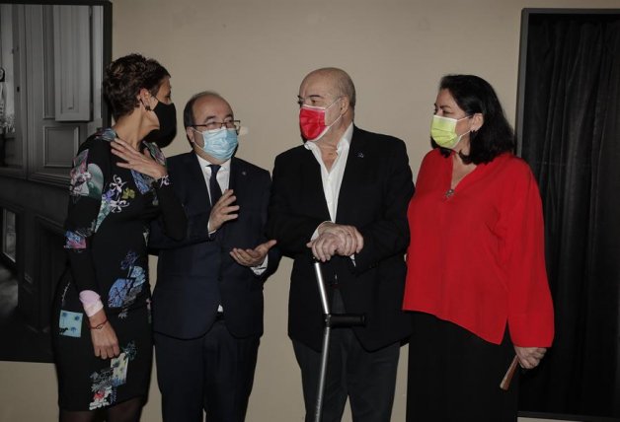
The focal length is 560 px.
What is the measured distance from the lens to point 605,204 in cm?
272

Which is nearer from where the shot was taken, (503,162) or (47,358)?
(503,162)

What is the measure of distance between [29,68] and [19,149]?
0.41m

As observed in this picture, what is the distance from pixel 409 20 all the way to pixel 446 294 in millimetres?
1418

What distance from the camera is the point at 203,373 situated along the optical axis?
7.76 feet

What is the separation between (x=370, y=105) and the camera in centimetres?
280

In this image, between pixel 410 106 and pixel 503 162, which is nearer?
pixel 503 162

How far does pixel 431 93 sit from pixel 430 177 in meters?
0.71

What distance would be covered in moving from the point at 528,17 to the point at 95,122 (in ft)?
7.15

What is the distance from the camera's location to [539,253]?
201cm

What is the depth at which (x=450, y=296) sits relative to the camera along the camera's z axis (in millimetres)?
2080

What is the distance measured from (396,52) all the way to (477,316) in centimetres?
139

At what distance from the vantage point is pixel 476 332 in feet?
6.74

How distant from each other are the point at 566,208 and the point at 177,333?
6.31ft

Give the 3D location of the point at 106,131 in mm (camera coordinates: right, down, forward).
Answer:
(-736, -287, 2021)

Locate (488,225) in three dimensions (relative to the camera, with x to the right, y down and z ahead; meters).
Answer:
(0.64, 0.05, 2.02)

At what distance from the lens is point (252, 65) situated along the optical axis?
9.32 ft

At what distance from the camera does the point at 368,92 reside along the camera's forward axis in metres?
2.79

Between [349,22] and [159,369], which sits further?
[349,22]

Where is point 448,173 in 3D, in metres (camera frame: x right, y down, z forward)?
(0.54, -0.15, 2.18)

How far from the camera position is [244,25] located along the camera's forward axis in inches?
111
